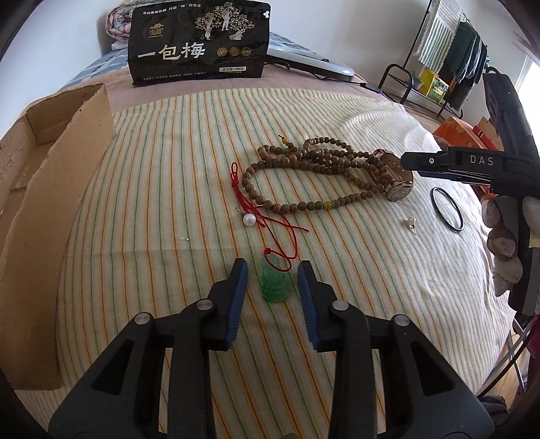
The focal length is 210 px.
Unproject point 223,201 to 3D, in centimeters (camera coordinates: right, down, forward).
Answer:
(-3.4, -0.8, 14.6)

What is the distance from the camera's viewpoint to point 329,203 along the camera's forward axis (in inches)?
6.16

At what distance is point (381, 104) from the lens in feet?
1.163

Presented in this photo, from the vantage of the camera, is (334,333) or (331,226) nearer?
(334,333)

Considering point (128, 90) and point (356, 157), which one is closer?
point (356, 157)

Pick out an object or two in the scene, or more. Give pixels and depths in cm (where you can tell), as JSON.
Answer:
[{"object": "red cord", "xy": [251, 209]}, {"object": "clothes rack", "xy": [449, 57]}, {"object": "green jade pendant", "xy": [275, 282], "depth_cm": 11.8}, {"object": "black snack bag", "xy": [199, 44], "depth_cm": 23.8}, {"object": "red-strapped watch", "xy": [396, 176], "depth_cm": 18.7}, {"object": "striped cloth", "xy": [169, 203], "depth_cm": 13.6}]

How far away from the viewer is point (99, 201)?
12.4 cm

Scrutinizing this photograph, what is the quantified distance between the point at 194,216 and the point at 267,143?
104 millimetres

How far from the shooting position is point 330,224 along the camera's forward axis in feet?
0.498

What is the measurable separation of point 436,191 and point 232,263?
0.275 m

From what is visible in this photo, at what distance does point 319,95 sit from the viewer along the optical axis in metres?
0.293

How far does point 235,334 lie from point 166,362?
0.056m

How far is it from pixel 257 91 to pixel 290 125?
3.74 inches

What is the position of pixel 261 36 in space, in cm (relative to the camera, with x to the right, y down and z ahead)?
(-1.5, -29.6, 25.6)

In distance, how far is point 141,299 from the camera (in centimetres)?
9.7

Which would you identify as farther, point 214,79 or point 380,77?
point 380,77

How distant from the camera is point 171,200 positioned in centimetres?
13.8

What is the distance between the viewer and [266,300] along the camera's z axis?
0.371 feet
